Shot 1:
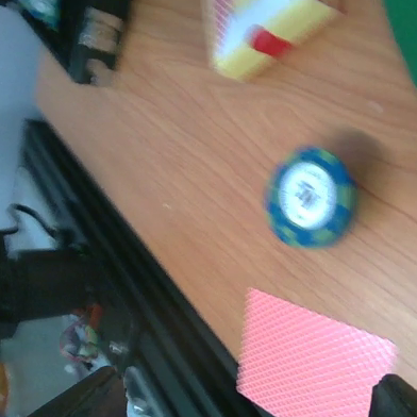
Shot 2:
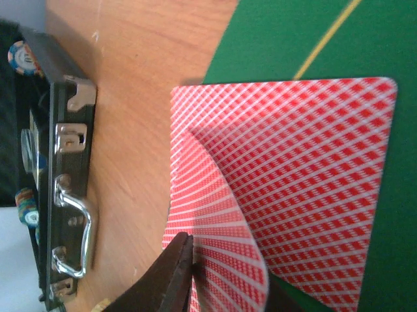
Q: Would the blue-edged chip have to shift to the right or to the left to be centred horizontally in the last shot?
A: Right.
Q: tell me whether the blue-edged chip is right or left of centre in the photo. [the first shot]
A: Right.
